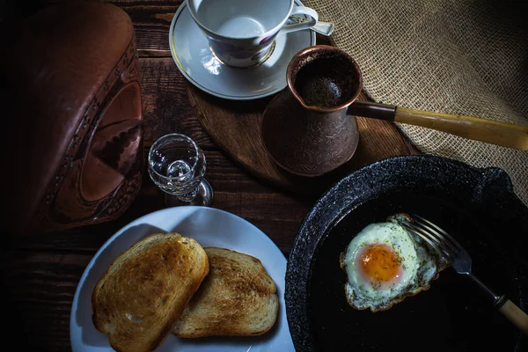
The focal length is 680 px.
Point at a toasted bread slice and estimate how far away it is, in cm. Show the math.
Location: (231, 298)
Edge pixels: (179, 336), (266, 272)
Size in pixels = √((266 − 179)² + (336 − 272)²) = 108 px
Actual size ≈ 10.2 cm
Distance = focal length × actual size ÷ size in pixels = 680 × 10.2 ÷ 108 = 64.2 cm
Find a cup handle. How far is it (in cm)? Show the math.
Location: (302, 24)
Edge pixels: (278, 33), (315, 11)
Size in pixels = √((315 − 278)² + (33 − 11)²) = 43 px
Actual size ≈ 4.2 cm
Distance = focal length × actual size ÷ size in pixels = 680 × 4.2 ÷ 43 = 66.4 cm
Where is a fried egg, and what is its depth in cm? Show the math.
Location: (387, 266)
Edge pixels: (345, 284), (434, 250)
Size in pixels = √((434 − 345)² + (284 − 250)²) = 95 px
Actual size ≈ 9.3 cm
Distance = focal length × actual size ÷ size in pixels = 680 × 9.3 ÷ 95 = 66.6 cm
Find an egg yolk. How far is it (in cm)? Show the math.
Location: (380, 263)
Edge pixels: (361, 253), (398, 274)
Size in pixels = √((398 − 361)² + (274 − 253)²) = 43 px
Actual size ≈ 4.2 cm
Distance = focal length × actual size ÷ size in pixels = 680 × 4.2 ÷ 43 = 66.4 cm
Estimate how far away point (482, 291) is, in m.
0.638
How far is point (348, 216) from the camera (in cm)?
66.5
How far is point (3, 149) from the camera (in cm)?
53.6
